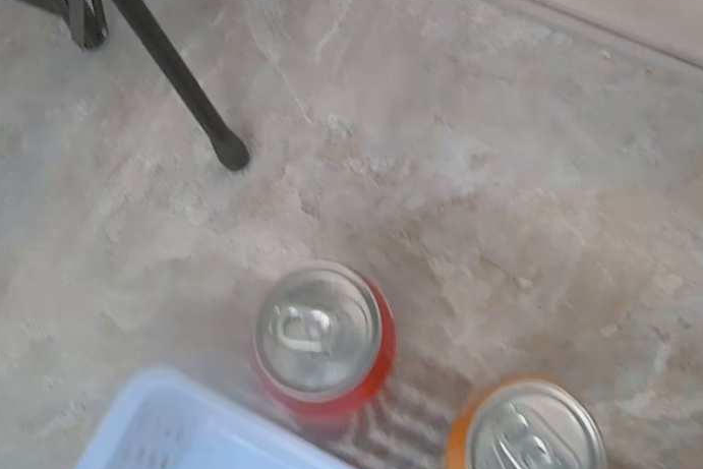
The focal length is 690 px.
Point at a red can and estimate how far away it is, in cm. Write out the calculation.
Location: (320, 348)
Endpoints: (268, 294), (380, 388)
Apparent size = sqrt((380 - 268)**2 + (388 - 294)**2) = 146 px
Actual size ~ 6.1 cm
Depth = focal length * actual size / apparent size = 690 * 6.1 / 146 = 28.8 cm
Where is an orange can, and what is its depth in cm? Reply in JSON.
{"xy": [524, 442], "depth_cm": 27.1}
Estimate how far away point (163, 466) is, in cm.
35.6
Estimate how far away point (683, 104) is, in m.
0.463
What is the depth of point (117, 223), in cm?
44.5
